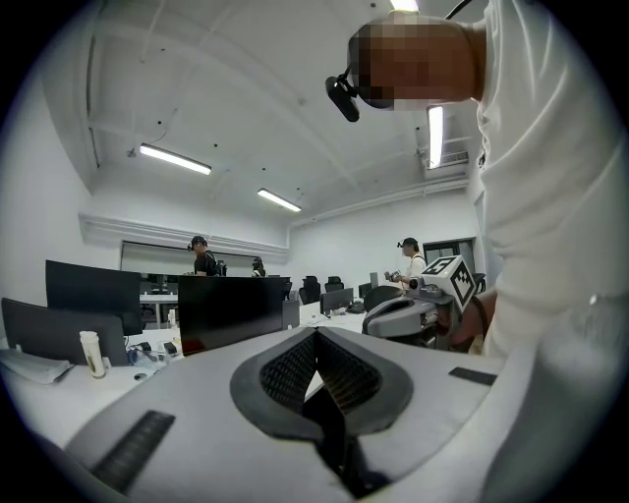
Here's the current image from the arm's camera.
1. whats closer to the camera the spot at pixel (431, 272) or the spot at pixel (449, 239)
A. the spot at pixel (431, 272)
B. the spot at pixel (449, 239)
A. the spot at pixel (431, 272)
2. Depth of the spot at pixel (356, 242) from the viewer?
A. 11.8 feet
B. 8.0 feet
A. 11.8 feet
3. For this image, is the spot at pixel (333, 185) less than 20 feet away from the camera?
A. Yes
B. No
A. Yes
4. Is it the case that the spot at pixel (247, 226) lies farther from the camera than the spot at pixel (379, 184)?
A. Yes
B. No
A. Yes
